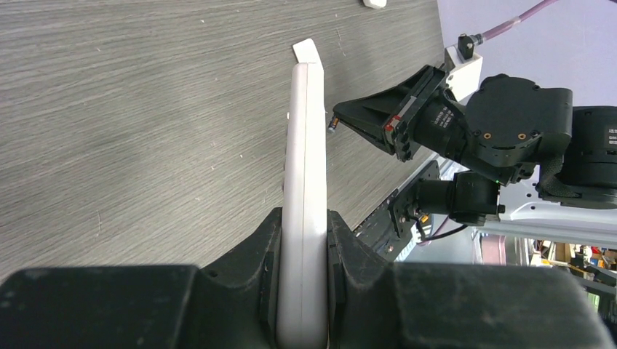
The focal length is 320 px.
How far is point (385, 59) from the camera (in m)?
0.52
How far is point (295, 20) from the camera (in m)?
0.38
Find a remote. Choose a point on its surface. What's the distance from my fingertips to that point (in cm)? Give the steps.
Where the fingertips would meet: at (301, 214), depth ~ 14.9 cm
Remote: at (305, 166), depth ~ 12.3 cm
Ahead = object depth - fingertip depth = 12.3 - 14.9 = -2.6 cm
Right of the fingertips ~ 0.2 cm
Down from the fingertips ~ -2.2 cm
Distance = sqrt(ahead**2 + right**2 + down**2) = sqrt((-2.6)**2 + 0.2**2 + (-2.2)**2) = 3.4 cm
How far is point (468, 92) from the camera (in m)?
0.38
